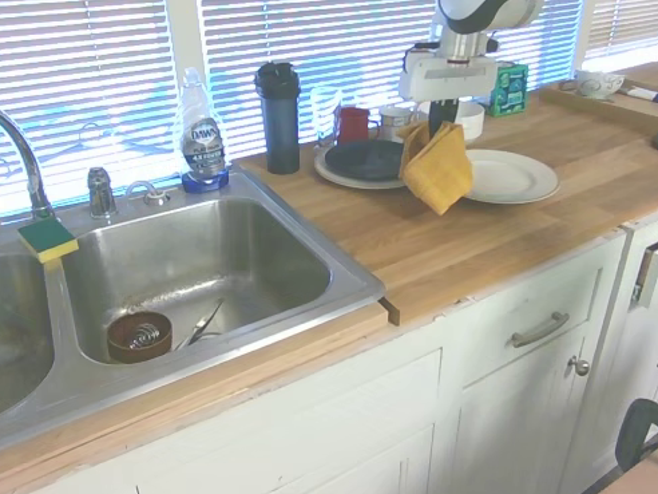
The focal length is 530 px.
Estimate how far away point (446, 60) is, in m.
0.895
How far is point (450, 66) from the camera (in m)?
0.904
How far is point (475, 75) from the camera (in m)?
0.940
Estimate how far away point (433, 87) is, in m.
0.905
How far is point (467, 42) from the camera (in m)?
0.870
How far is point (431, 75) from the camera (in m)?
0.895
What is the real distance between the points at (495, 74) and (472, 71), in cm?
5.1
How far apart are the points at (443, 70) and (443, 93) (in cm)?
3.9
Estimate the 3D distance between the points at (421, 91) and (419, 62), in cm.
5.1
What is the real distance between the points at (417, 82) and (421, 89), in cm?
1.6
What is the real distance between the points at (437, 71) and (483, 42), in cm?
8.9
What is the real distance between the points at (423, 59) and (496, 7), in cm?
17.0
